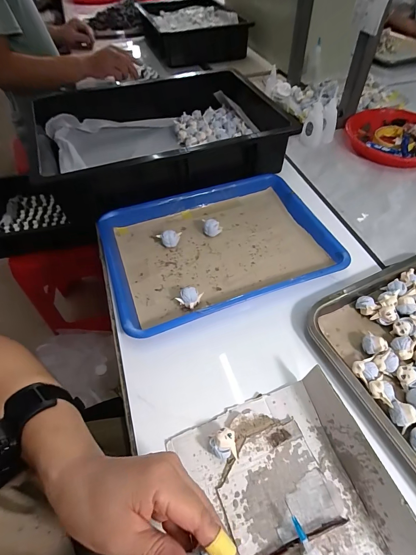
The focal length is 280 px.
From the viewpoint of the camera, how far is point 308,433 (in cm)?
27.5

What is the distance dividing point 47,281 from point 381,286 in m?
1.128

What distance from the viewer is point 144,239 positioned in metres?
0.496

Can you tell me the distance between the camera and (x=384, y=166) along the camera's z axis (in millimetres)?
567

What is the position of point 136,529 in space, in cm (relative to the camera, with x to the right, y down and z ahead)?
(-4.5, 16.1, 16.8)

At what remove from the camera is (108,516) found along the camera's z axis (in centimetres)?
17.1

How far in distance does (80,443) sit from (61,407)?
0.140 ft

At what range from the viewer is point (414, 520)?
0.191 m

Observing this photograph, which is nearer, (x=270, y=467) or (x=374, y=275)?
(x=270, y=467)

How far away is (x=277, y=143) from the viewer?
1.669 ft

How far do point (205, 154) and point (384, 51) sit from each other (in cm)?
86.9

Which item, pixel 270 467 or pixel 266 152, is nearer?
pixel 270 467

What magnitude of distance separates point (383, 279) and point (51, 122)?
81.7 centimetres

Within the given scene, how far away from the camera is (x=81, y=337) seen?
114.0cm

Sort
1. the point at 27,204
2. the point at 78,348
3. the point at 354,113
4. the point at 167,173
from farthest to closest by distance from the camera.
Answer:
the point at 27,204
the point at 78,348
the point at 354,113
the point at 167,173

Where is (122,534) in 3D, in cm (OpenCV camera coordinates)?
(-5.4, 16.3, 16.7)

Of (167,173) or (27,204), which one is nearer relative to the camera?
(167,173)

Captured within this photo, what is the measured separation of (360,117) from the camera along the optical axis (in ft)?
2.189

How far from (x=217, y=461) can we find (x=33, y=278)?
108.4cm

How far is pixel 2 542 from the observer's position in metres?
0.181

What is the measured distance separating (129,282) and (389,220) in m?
0.441

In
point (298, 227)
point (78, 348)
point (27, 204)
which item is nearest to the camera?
point (298, 227)

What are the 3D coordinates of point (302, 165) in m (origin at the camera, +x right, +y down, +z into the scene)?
(0.206, -0.239, 0.624)
